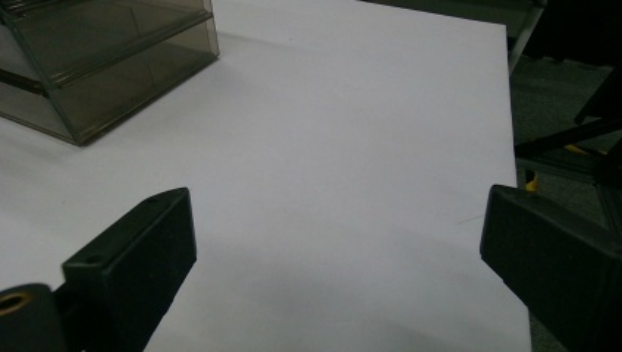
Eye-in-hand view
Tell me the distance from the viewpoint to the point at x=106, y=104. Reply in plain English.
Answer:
The camera sees the point at x=106, y=104 at a depth of 18.5 cm.
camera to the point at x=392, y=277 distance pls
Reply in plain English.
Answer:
The camera's distance to the point at x=392, y=277 comes out to 13.1 cm.
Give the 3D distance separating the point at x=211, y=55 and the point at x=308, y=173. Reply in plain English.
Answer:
The estimated distance from the point at x=308, y=173 to the point at x=211, y=55 is 15.1 cm.
